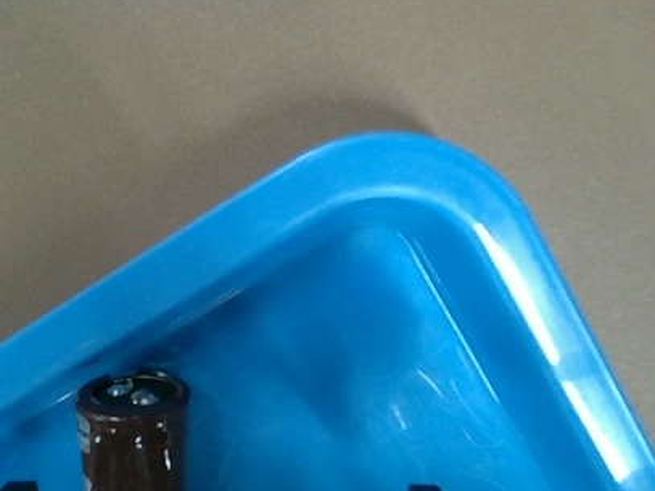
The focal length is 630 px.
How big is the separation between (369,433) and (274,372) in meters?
0.033

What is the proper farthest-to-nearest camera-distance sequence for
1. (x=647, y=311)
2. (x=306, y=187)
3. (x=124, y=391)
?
(x=647, y=311) > (x=124, y=391) > (x=306, y=187)

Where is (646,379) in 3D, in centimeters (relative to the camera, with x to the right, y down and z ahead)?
(8.8, 3.8, 18.1)

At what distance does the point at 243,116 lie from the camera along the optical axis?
0.162m

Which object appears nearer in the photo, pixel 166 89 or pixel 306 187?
pixel 306 187

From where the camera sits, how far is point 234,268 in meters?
0.137

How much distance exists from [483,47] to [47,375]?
0.437 feet

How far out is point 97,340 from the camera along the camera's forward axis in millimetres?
139

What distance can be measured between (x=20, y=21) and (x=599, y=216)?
15.8 centimetres

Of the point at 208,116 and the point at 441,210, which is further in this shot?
the point at 208,116

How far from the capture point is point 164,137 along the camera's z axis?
0.162 metres

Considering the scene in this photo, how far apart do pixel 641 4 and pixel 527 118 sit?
36 mm

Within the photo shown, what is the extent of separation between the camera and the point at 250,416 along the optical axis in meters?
0.176

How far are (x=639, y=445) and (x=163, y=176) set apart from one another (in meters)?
0.133

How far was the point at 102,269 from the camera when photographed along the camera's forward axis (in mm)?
167

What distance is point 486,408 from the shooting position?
178mm

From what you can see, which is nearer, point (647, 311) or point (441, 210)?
point (441, 210)

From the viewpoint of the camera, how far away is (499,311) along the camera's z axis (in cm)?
14.9

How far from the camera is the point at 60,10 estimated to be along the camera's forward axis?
15.4 centimetres

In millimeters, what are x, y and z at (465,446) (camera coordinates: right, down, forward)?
(39, 58, 180)

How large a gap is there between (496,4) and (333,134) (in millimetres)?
50

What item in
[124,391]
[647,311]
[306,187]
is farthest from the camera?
[647,311]

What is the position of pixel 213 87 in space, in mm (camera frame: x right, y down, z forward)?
(-29, -40, 160)
